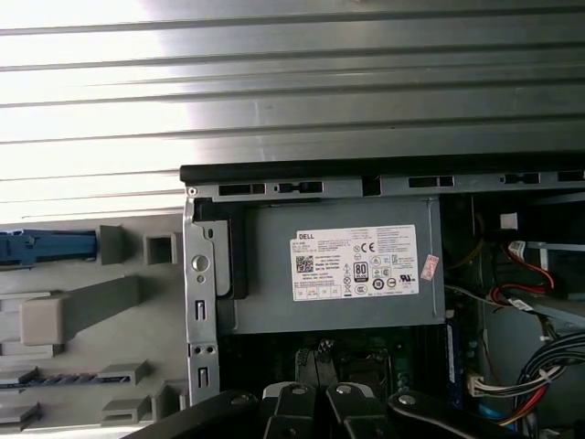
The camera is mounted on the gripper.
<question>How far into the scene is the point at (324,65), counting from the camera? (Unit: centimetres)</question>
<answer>37.9 centimetres</answer>
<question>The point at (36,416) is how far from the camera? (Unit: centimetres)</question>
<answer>35.3 centimetres</answer>
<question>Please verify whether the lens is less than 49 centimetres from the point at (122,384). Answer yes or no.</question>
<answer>yes</answer>
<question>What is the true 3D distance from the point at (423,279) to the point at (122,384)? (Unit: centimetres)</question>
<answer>29.5 centimetres</answer>
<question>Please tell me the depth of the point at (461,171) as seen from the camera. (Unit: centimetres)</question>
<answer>21.1 centimetres</answer>
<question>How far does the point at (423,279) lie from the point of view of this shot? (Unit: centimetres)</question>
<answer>22.0 centimetres</answer>
